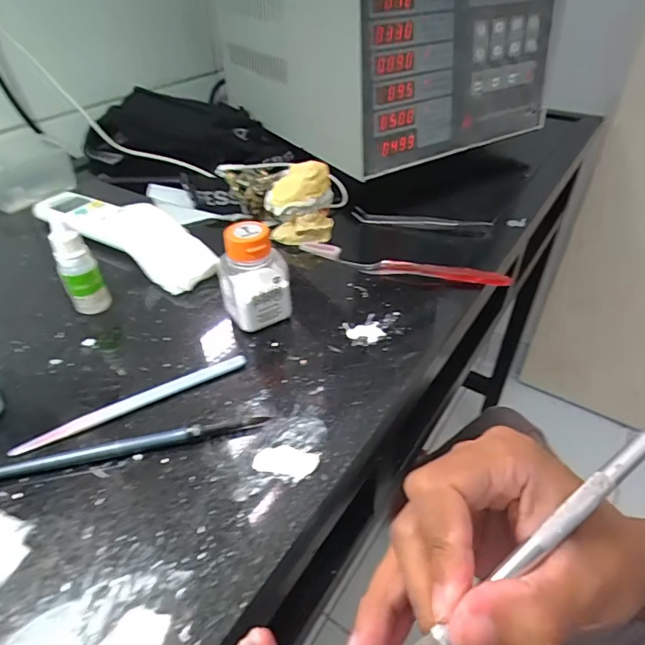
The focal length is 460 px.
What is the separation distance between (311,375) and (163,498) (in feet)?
0.375

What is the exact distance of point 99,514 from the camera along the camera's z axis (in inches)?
9.14

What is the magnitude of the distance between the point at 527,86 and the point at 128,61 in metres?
0.713

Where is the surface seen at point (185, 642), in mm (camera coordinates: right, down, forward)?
(-57, 133, 189)

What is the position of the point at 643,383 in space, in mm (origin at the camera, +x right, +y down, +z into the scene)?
(752, 143, 1069)

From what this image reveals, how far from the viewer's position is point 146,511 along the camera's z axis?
0.233 m

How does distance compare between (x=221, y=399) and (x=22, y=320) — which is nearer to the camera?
(x=221, y=399)

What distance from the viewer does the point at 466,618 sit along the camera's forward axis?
14.4 centimetres

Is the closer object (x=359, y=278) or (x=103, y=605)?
(x=103, y=605)

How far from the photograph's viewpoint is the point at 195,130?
23.90 inches

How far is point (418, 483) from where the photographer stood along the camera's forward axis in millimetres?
168

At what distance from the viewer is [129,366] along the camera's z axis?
31.2cm

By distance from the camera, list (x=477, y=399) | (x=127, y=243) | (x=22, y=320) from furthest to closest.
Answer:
(x=477, y=399) > (x=127, y=243) > (x=22, y=320)

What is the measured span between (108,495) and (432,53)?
544 millimetres

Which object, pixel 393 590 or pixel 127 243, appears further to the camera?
pixel 127 243

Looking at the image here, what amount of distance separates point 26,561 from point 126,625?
62 millimetres

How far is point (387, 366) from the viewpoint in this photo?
30.4cm

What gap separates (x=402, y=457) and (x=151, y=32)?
0.805 metres

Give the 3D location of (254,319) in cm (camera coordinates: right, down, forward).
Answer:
(-4.8, -0.2, 32.7)

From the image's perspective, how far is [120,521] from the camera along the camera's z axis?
22.9 centimetres

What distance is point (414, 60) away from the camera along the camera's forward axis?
0.497 metres

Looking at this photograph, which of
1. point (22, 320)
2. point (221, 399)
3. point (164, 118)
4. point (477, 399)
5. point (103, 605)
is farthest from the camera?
point (477, 399)

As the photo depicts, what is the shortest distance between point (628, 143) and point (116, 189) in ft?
2.851
